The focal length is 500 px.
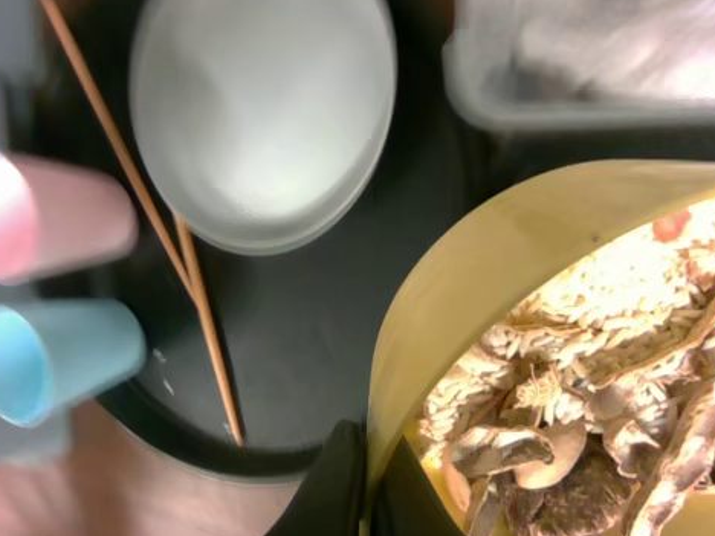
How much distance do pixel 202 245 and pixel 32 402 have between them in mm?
147

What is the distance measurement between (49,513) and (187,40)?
0.438 metres

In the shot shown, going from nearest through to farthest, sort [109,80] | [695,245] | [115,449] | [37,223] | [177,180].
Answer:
[695,245]
[37,223]
[177,180]
[109,80]
[115,449]

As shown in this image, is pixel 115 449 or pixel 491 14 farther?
pixel 115 449

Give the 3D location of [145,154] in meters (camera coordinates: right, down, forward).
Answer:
(-0.141, -0.076, 0.333)

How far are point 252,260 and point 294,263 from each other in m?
0.032

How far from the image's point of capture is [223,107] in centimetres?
32.7

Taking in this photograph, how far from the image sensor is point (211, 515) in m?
0.374

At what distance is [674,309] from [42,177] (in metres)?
0.332

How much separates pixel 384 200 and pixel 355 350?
0.304 ft

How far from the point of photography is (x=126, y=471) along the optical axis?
1.345ft

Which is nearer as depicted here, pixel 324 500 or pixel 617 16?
pixel 324 500

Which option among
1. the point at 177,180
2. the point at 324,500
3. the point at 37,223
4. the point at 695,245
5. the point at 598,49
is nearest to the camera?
the point at 324,500

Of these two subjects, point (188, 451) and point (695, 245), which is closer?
point (695, 245)

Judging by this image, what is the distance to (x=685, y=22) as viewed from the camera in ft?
0.591

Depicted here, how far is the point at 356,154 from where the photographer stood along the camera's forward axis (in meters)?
0.290

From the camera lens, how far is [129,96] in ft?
1.185

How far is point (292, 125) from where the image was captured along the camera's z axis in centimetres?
30.6

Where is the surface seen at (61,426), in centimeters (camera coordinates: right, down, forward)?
(-25.1, 13.5, 42.4)

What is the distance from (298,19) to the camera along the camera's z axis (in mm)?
297

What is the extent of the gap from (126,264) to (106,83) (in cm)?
13.4

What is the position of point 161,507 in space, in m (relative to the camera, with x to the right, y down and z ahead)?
(-0.156, 0.191, 0.396)

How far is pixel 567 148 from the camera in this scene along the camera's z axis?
227mm
